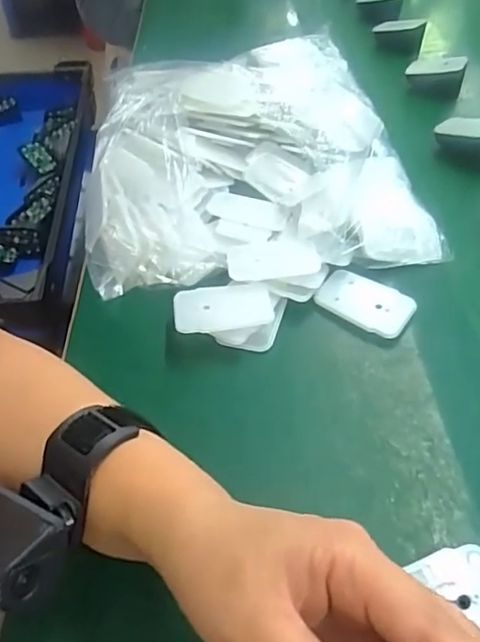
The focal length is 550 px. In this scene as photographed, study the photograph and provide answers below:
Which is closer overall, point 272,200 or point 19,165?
point 272,200

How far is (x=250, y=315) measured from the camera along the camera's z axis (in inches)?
15.47

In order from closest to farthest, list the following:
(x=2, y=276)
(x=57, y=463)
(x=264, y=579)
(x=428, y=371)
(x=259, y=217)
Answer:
(x=264, y=579) → (x=57, y=463) → (x=428, y=371) → (x=259, y=217) → (x=2, y=276)

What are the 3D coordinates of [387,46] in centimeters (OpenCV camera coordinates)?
(21.2, -39.4, 74.7)

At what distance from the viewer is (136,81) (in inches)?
22.43

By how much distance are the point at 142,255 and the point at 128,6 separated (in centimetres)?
102.9

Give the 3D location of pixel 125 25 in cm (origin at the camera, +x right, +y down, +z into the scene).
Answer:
(-27.2, -69.6, 122.9)

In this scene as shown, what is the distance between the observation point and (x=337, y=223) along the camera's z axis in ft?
1.361

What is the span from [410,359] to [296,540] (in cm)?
21.6

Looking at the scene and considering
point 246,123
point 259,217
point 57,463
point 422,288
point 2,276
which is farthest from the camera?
point 2,276

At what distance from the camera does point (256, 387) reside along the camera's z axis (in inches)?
15.13

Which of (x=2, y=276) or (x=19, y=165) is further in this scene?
(x=19, y=165)

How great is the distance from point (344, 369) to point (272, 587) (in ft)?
0.686

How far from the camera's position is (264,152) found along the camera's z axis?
1.685 feet

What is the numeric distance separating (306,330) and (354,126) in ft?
0.715

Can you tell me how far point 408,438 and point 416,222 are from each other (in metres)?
0.182

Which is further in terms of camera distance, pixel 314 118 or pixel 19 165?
pixel 19 165

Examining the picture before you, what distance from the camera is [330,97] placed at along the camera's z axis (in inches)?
20.39

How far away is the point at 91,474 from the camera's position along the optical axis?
26.2cm

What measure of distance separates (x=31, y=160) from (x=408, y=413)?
2.286ft

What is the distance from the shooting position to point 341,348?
39.6 cm

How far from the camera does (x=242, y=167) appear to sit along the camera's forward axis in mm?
501

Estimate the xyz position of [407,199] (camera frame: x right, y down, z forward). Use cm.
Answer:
(14.2, -10.4, 45.9)
